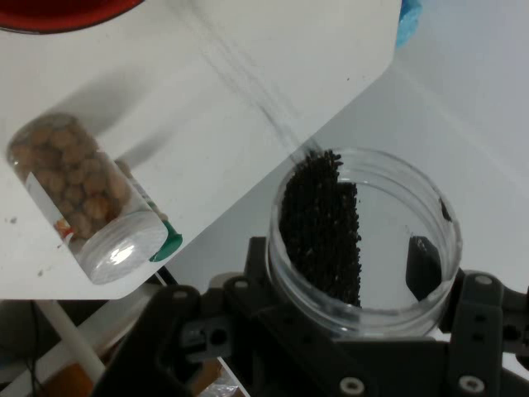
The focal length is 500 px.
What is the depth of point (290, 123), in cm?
73.6
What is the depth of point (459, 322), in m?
0.117
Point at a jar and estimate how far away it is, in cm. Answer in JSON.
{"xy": [111, 231], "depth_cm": 34.8}
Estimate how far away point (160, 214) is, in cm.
48.4
